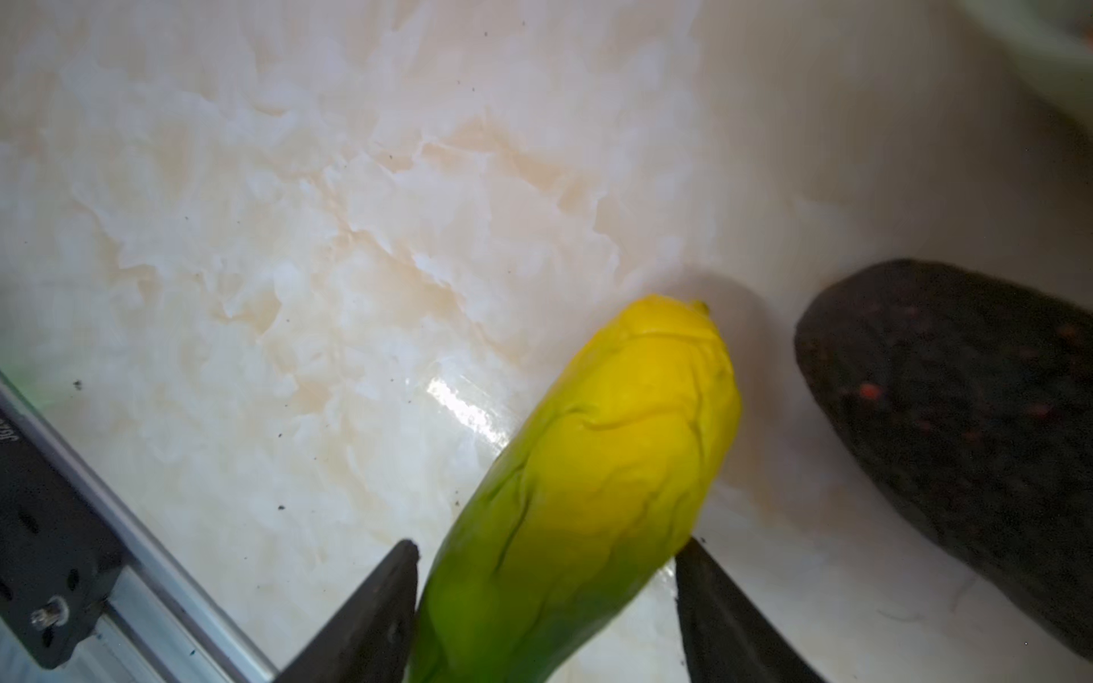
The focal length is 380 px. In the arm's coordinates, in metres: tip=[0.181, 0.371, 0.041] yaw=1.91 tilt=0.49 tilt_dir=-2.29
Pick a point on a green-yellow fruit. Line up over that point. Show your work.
Green-yellow fruit: pixel (590, 473)
Going straight down, the gripper lands at: (539, 560)
Gap right in the picture ~ 0.013 m
Gap up in the picture ~ 0.026 m
Picture right, in the arm's axes = (cos(yaw), sin(yaw)) = (cos(1.91), sin(1.91)) = (-0.333, 0.943)
Picture up, in the arm's axes = (-sin(yaw), cos(yaw)) = (-0.943, -0.333)
Move = gap right * picture right + gap up * picture up = 0.013 * (-0.333, 0.943) + 0.026 * (-0.943, -0.333) = (-0.029, 0.004) m
Target = tip + move = (0.181, 0.371) + (-0.029, 0.004) = (0.152, 0.375) m
Length of the move = sqrt((-0.029)**2 + 0.004**2) = 0.029 m
Lined up before moving (within 0.02 m)? 0.029 >= 0.02, so no
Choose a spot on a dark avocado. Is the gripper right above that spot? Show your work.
Dark avocado: pixel (957, 414)
Going straight down, the gripper lands at: (539, 560)
Gap right in the picture ~ 0.073 m
Gap up in the picture ~ 0.040 m
Picture right, in the arm's axes = (cos(yaw), sin(yaw)) = (cos(1.91), sin(1.91)) = (-0.333, 0.943)
Picture up, in the arm's axes = (-sin(yaw), cos(yaw)) = (-0.943, -0.333)
Move = gap right * picture right + gap up * picture up = 0.073 * (-0.333, 0.943) + 0.040 * (-0.943, -0.333) = (-0.062, 0.056) m
Target = tip + move = (0.181, 0.371) + (-0.062, 0.056) = (0.119, 0.427) m
Length of the move = sqrt((-0.062)**2 + 0.056**2) = 0.084 m
Lined up (within 0.02 m)? 0.084 >= 0.02, so no
